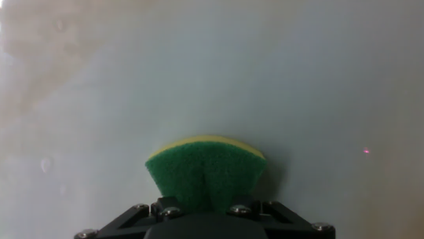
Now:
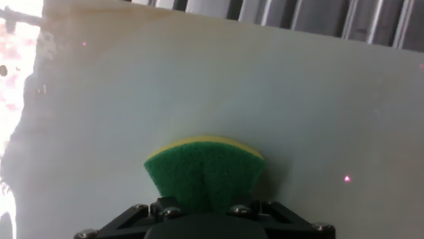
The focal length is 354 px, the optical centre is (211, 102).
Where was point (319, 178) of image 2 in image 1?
[388, 105]
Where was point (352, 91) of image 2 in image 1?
[412, 13]
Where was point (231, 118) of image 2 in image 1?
[294, 52]
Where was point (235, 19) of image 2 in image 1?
out of view
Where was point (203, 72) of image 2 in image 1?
[262, 9]
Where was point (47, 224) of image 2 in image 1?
[120, 177]
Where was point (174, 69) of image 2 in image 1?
[233, 8]
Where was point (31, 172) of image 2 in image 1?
[99, 126]
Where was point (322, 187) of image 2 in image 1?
[391, 113]
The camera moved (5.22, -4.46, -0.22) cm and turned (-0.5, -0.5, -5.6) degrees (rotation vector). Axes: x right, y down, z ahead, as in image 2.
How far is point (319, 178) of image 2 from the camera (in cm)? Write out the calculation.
Same point in image 1: (388, 105)
Lens distortion: small
Without the rotation = (388, 105) rotated by (0.5, 0.5, 5.6) degrees = (391, 119)
Disparity in x = 391 − 319 = 72 px
Pixels from centre = 391 − 211 = 180 px
Depth = (focal length × move right − pixels from centre × move ahead) ÷ disparity = (354 × 5.22 − 180 × (-0.22)) ÷ 72 = (1847.88 − (-39.6)) ÷ 72 = 1887.48 ÷ 72 = 26.2 cm
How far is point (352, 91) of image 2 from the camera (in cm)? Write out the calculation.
Same point in image 1: (412, 13)
Lens distortion: small
Without the rotation = (412, 13) rotated by (0.5, 0.5, 5.6) degrees = (424, 30)
Disparity in x = 424 − 352 = 72 px
Pixels from centre = 424 − 211 = 213 px
Depth = (focal length × move right − pixels from centre × move ahead) ÷ disparity = (354 × 5.22 − 213 × (-0.22)) ÷ 72 = (1847.88 − (-46.86)) ÷ 72 = 1894.74 ÷ 72 = 26.3 cm
